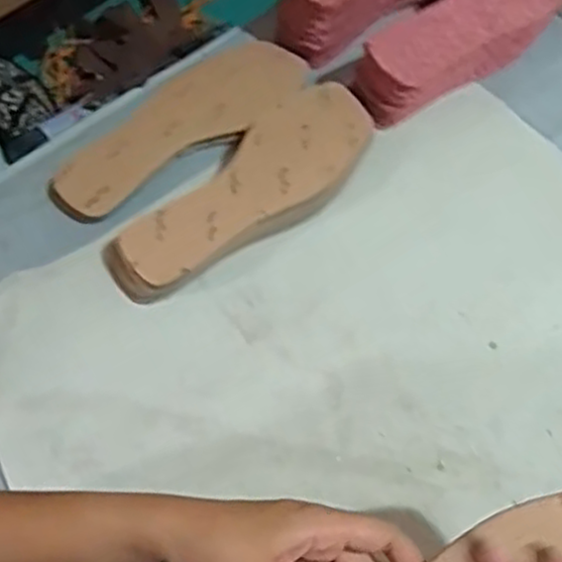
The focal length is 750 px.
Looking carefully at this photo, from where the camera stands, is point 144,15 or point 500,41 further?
point 144,15

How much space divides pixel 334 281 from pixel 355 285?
0.056 feet

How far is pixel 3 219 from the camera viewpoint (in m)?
0.633

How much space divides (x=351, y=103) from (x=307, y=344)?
0.718 feet

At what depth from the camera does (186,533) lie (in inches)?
13.58

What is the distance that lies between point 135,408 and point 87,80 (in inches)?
18.90

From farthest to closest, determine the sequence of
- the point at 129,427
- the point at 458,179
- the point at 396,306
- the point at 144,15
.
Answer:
the point at 144,15, the point at 458,179, the point at 396,306, the point at 129,427

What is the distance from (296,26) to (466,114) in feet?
0.576

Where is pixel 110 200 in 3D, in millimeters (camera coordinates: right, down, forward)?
(-146, -68, 634)

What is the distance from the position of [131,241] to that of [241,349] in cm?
12.0

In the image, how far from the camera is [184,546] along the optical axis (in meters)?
0.343

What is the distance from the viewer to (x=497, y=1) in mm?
665

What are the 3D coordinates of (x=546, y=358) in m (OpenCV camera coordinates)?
(0.206, 0.061, 0.599)

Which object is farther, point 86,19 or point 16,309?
point 86,19

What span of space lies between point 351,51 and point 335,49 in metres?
0.020

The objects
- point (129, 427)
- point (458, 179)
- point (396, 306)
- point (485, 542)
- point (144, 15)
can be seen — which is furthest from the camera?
point (144, 15)

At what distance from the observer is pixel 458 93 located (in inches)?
28.41

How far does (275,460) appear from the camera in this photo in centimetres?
54.9

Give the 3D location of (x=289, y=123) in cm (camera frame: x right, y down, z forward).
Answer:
(0.7, -13.3, 64.6)

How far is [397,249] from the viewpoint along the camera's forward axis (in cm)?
63.5

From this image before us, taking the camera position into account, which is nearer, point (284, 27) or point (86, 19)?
point (284, 27)

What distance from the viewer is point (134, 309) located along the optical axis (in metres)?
0.594

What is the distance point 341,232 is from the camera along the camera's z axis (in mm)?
639
